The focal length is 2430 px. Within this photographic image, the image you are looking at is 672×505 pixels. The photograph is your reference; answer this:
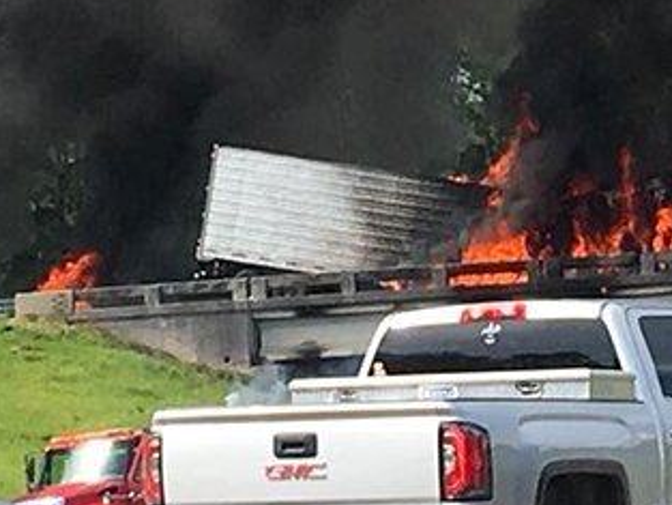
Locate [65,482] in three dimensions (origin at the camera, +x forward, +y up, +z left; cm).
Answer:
(2193, -208, 245)

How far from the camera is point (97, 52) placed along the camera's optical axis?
51852 millimetres

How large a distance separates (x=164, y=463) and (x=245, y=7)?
41667 millimetres

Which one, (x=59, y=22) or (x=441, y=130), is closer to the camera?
(x=59, y=22)

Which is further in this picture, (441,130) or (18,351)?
(441,130)

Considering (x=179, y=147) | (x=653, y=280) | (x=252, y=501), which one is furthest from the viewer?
(x=179, y=147)

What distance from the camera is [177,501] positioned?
10.8m

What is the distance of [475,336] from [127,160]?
44773mm

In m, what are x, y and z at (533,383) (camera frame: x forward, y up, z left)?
(11.06, -0.60, -0.90)

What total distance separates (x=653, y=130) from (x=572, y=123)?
187cm

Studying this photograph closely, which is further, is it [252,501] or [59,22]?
[59,22]

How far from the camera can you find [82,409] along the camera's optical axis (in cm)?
4557

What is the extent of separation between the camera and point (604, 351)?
1169 centimetres

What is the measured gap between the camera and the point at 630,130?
5361 cm

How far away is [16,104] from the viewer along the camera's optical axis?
166ft

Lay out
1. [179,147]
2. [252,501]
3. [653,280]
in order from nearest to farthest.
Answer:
1. [252,501]
2. [653,280]
3. [179,147]

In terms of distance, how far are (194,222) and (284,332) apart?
8040 millimetres

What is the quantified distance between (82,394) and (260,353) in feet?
18.0

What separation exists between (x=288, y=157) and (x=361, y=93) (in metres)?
3.16

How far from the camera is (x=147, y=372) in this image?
164 feet

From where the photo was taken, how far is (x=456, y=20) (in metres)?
55.0

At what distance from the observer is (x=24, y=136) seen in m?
52.5

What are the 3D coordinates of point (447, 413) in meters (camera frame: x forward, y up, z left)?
(10.17, -0.67, -0.47)
